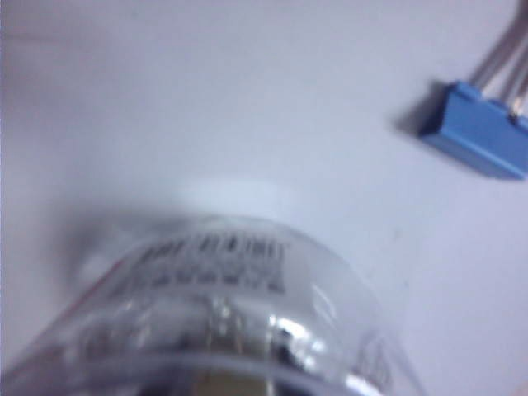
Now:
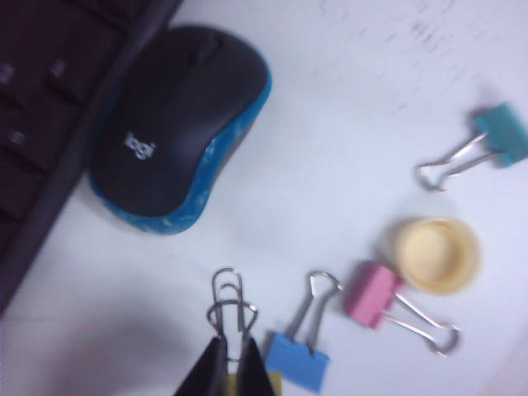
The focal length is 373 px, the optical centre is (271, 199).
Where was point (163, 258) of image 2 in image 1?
out of view
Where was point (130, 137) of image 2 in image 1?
out of view
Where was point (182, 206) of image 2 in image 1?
out of view
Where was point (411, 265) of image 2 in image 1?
out of view
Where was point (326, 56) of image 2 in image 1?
out of view
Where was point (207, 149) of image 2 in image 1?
out of view
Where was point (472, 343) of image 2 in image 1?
out of view
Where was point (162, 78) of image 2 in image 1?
out of view
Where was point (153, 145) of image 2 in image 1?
out of view
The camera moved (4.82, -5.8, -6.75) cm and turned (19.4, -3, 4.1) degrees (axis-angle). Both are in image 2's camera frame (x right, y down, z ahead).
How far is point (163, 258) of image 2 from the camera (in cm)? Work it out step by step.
In image 1: out of view, so can't triangulate
Estimated depth: about 17.3 cm
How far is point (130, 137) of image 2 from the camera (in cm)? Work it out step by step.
In image 1: out of view, so can't triangulate
Estimated depth: about 13.9 cm
